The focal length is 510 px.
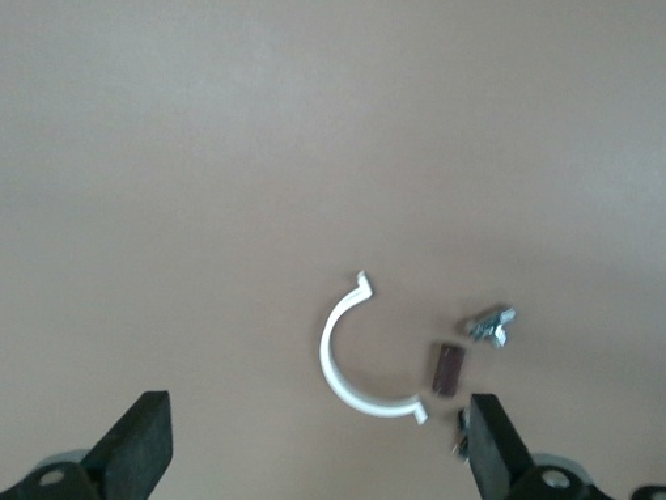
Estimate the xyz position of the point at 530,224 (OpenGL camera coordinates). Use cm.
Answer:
(23.6, 3.1, -59.5)

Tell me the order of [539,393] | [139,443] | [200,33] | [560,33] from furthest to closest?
[539,393], [200,33], [560,33], [139,443]

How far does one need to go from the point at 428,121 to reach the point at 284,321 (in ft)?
0.992

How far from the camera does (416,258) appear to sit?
0.616 m

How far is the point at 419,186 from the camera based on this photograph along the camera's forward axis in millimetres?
600

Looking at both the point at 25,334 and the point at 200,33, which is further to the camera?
the point at 25,334

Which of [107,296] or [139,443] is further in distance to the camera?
[107,296]

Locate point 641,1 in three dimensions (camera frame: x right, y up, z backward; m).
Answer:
(0.345, 0.277, -0.539)

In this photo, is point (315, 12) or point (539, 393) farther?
point (539, 393)

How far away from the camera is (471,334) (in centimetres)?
60.8

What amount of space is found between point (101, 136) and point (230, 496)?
0.499 meters

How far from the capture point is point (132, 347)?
2.207 ft

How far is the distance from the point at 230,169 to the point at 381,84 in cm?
20.7

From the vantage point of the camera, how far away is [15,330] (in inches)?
26.92

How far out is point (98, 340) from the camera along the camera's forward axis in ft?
2.216

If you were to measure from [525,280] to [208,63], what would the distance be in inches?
18.13

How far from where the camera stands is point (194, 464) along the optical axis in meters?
0.695

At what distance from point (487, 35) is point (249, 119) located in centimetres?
29.3

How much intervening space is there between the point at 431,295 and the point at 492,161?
17.7 cm

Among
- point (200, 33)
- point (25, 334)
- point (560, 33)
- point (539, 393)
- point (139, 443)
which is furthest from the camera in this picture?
point (25, 334)

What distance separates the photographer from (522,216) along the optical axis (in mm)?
595

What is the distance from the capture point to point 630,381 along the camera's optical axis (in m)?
0.619

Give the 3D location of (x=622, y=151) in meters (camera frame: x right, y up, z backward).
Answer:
(0.336, 0.115, -0.570)
